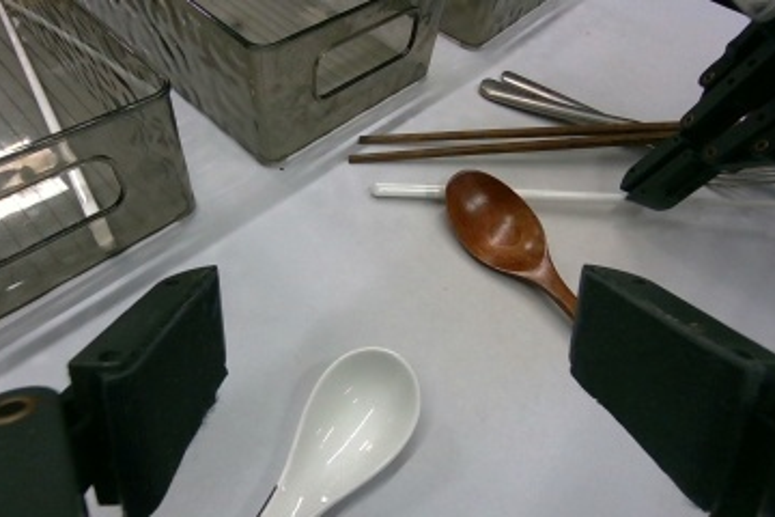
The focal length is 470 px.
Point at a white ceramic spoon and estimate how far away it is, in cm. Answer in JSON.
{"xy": [345, 429], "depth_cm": 18.5}
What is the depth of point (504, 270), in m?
0.237
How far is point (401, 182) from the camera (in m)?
0.279
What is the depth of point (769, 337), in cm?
24.2
